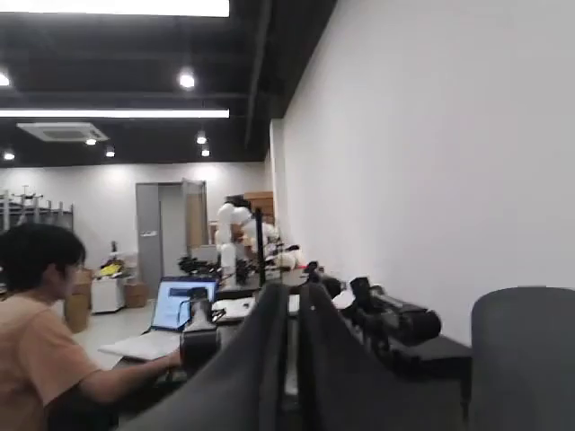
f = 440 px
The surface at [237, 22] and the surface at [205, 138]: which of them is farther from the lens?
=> the surface at [205, 138]
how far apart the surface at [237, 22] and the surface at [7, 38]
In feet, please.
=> 6.4ft
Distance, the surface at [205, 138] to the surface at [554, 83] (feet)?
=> 20.2ft
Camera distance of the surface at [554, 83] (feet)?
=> 3.3ft
